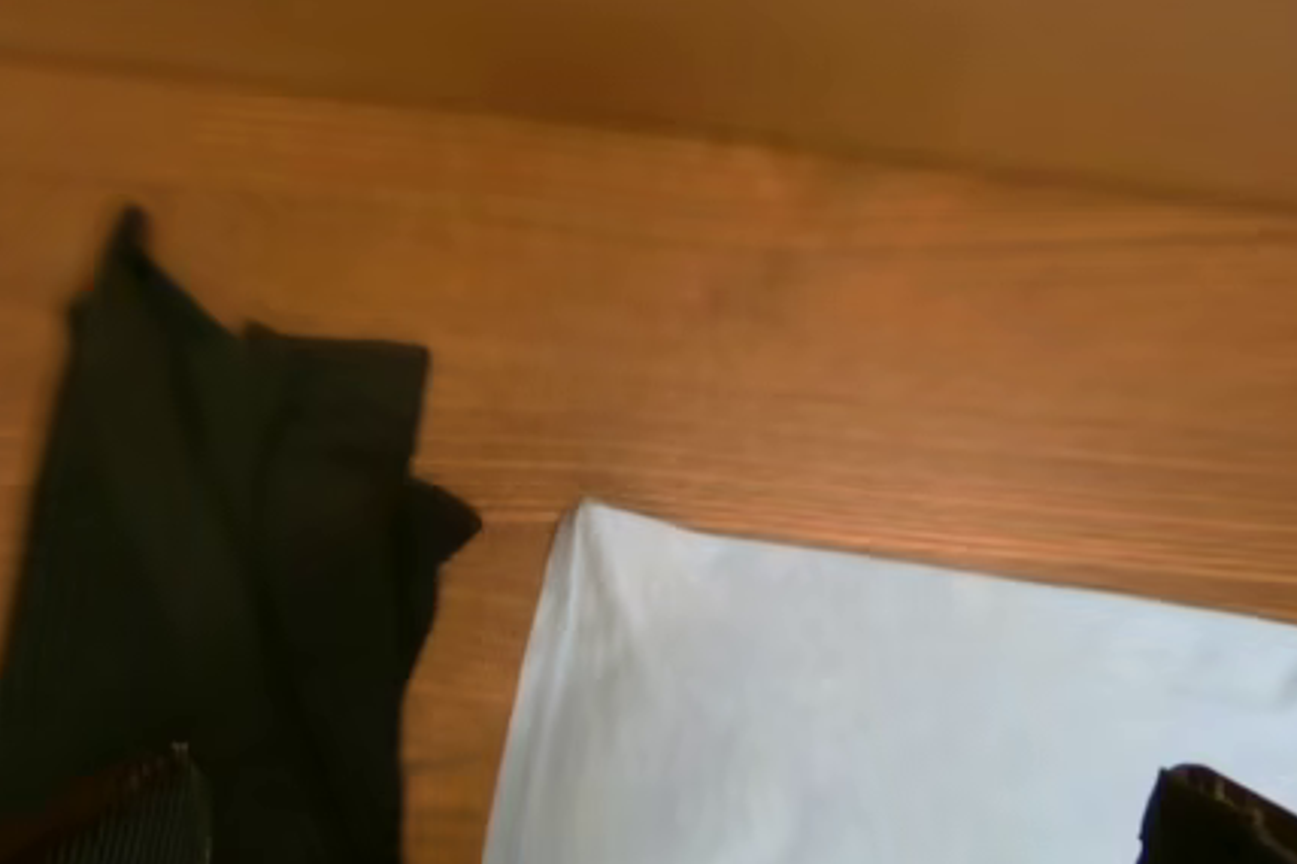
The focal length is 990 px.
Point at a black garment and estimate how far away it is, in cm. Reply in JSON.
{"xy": [240, 538], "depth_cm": 34.8}
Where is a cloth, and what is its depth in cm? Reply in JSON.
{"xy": [840, 741], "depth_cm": 35.4}
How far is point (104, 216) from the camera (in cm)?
38.6
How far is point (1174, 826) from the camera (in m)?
0.090
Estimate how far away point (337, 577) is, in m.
0.349
